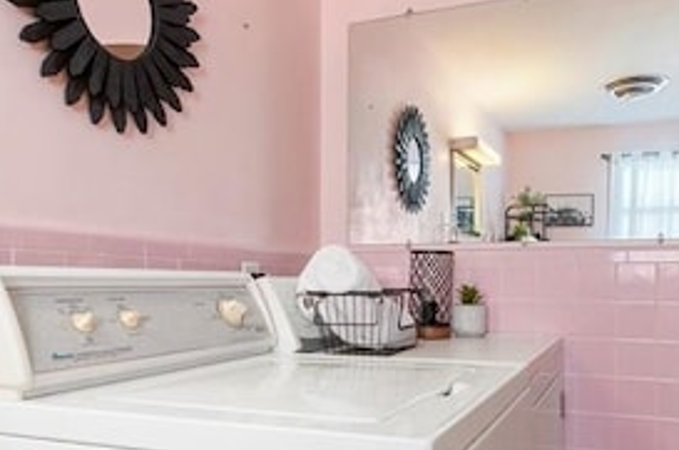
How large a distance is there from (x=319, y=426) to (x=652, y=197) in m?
1.51

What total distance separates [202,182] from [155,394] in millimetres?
835

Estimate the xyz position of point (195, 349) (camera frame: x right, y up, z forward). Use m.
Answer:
(-0.27, -0.24, 1.29)

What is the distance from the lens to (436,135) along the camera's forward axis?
2244mm

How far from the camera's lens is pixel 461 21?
2.16 metres

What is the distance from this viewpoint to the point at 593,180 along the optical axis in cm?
199

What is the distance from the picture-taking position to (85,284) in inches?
44.0

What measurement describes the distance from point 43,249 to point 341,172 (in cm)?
117

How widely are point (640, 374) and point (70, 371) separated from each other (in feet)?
4.91

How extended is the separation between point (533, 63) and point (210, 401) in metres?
1.62

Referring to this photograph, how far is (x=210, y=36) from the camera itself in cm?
179

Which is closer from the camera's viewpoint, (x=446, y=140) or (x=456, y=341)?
(x=456, y=341)

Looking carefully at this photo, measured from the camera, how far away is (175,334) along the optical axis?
4.13 ft

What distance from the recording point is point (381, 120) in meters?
2.27

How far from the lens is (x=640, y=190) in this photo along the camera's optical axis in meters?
1.92

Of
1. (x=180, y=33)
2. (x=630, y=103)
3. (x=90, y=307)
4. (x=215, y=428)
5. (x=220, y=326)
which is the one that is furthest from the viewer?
(x=630, y=103)

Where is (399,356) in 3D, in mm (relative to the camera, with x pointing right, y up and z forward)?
(134, -293, 1450)

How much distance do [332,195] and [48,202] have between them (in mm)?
1116

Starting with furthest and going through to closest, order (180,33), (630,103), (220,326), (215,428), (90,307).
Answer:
(630,103), (180,33), (220,326), (90,307), (215,428)

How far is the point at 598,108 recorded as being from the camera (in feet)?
6.70

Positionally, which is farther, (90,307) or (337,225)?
(337,225)

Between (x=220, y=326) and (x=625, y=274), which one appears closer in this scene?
(x=220, y=326)

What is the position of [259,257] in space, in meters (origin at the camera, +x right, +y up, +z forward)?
(-0.22, -0.10, 1.93)
